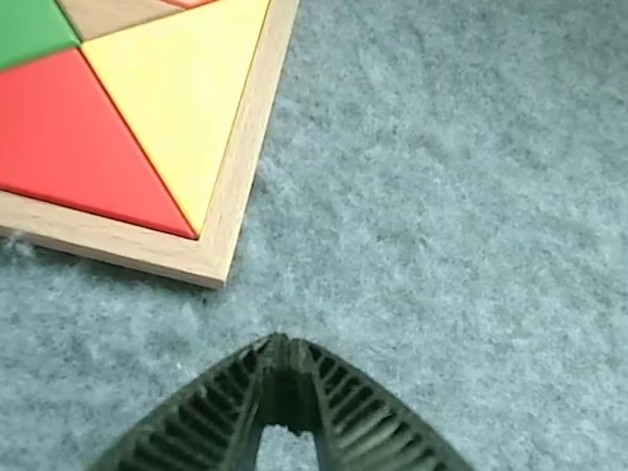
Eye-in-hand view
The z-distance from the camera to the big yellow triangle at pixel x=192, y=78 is 0.176 metres.
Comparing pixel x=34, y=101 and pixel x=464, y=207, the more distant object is pixel x=464, y=207.
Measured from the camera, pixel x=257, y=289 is 0.166 metres away.
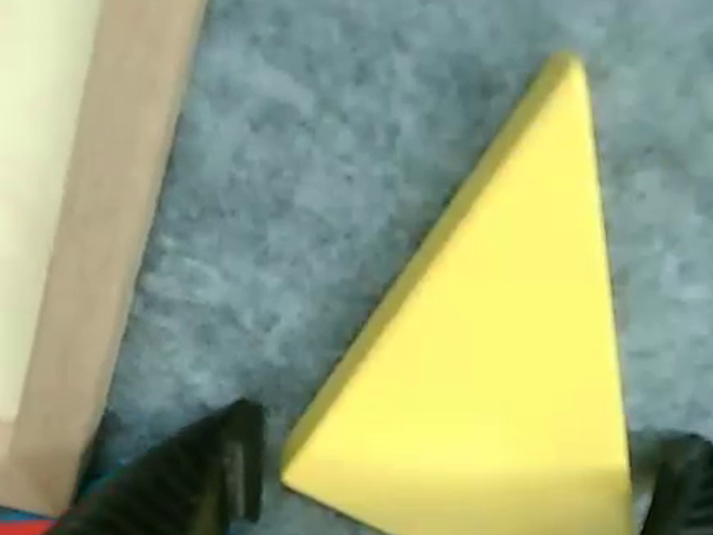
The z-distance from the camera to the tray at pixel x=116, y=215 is 0.090 metres.
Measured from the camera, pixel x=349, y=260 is 0.103 metres away.
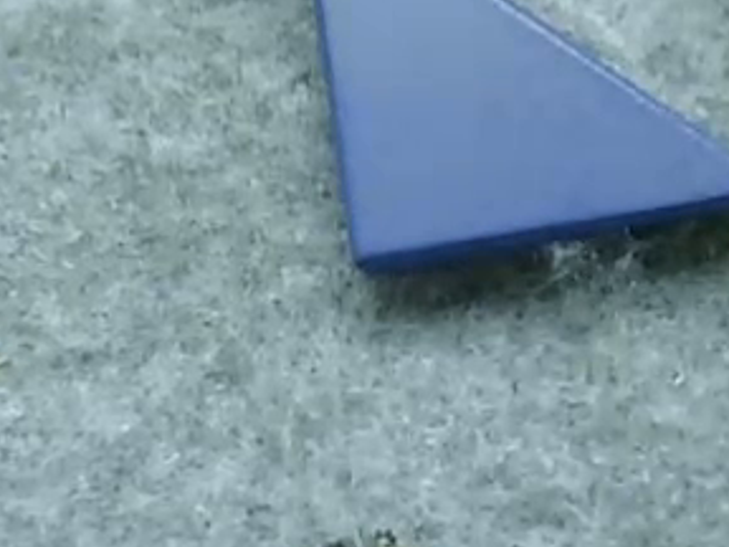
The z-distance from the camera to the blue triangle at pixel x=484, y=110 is 0.129 metres.
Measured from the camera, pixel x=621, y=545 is 0.128 metres away.
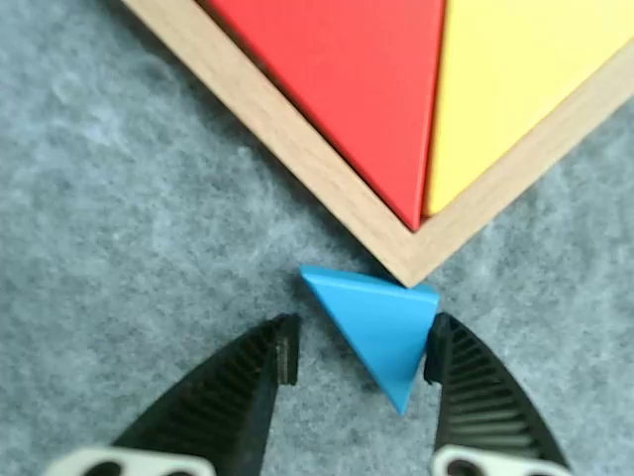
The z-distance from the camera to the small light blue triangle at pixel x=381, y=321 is 0.105 metres.
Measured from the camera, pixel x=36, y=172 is 0.102 metres away.
